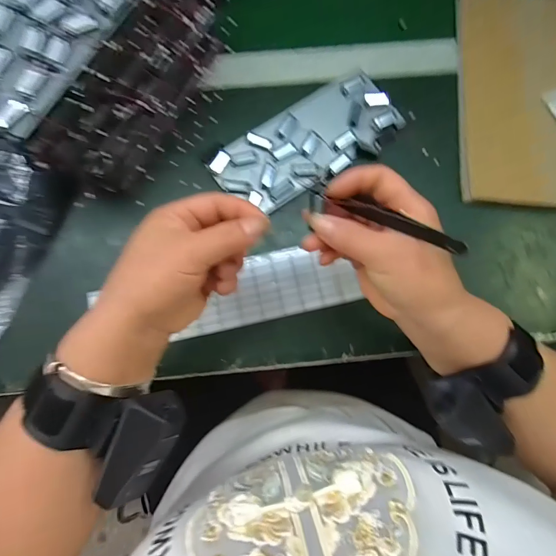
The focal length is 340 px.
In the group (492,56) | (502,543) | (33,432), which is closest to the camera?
(502,543)

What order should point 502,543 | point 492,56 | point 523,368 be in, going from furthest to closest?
point 492,56, point 523,368, point 502,543

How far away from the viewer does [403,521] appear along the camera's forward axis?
7.12 inches

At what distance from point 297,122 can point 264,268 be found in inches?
6.11

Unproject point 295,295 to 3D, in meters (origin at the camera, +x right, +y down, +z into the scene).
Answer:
(0.016, 0.017, 0.318)

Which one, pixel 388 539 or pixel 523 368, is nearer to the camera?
pixel 388 539

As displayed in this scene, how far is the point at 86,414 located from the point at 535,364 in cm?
28.9

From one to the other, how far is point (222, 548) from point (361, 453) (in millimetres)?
104

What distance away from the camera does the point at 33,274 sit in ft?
1.04

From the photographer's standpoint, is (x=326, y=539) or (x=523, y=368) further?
(x=523, y=368)

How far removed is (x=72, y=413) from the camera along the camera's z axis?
7.49 inches

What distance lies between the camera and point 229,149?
339mm

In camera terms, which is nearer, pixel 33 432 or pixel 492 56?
pixel 33 432

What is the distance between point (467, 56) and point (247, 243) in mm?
355

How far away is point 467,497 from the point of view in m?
0.19

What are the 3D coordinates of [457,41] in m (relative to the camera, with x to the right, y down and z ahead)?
(0.200, -0.264, 0.375)

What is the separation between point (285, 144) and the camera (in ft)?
1.12

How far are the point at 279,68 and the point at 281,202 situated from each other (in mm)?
170

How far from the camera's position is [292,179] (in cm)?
33.3

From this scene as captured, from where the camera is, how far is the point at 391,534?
6.93 inches

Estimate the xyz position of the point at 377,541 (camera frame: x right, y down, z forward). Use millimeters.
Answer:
(51, 137, 174)

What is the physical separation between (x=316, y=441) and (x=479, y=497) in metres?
0.13

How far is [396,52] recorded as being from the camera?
37.9 centimetres
